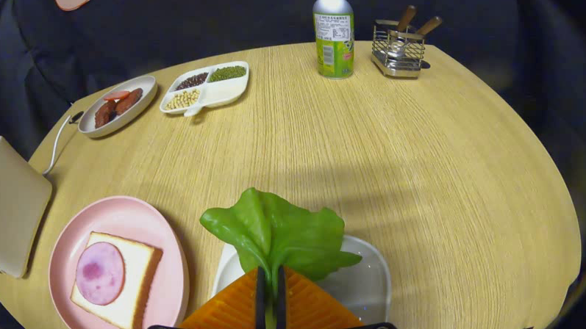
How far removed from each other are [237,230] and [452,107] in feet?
1.180

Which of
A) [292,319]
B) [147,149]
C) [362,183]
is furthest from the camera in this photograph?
[147,149]

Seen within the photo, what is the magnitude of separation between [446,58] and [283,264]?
0.610 m

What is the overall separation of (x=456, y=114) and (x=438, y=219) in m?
0.208

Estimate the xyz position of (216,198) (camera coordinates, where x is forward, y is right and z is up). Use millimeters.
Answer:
(241, -79, -41)

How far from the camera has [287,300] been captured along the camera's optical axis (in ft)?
0.313

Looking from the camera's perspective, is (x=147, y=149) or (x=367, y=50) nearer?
(x=147, y=149)

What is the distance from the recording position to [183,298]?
0.470 feet

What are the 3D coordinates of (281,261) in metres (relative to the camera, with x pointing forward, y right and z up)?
(0.136, -0.006, -0.068)

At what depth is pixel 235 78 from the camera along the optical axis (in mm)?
384

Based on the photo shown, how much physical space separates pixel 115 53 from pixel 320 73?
744mm

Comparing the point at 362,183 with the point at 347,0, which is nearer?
the point at 362,183

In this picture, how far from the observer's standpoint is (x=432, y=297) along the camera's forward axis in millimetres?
144

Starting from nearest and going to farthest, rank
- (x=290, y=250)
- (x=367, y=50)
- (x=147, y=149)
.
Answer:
(x=290, y=250) < (x=147, y=149) < (x=367, y=50)

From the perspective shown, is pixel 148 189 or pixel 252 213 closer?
pixel 252 213

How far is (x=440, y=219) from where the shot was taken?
194 mm

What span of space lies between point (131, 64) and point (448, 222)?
960mm

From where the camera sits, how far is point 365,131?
285mm

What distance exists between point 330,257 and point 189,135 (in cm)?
27.3

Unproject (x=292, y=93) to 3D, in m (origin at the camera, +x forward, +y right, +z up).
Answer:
(0.360, 0.000, 0.126)

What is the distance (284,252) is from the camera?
14.0 cm

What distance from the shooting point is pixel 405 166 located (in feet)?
0.798

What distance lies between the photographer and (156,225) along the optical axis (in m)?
0.201
